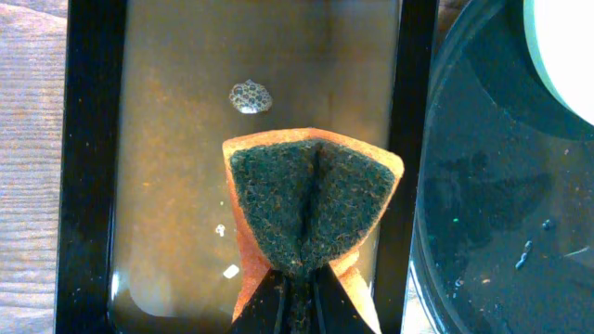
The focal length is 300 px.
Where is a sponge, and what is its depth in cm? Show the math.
Pixel: (312, 179)
Edge pixels: (237, 224), (381, 215)
Apparent size = √((381 − 237)² + (224 − 215)²) = 144 px
Real size ≈ 4.1 cm
Depth = focal length × real size / apparent size = 300 × 4.1 / 144 = 8.5 cm
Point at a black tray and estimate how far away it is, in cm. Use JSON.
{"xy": [96, 17], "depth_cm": 16.3}
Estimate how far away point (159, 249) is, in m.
0.20
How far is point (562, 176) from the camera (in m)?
0.20
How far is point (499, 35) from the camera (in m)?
0.20
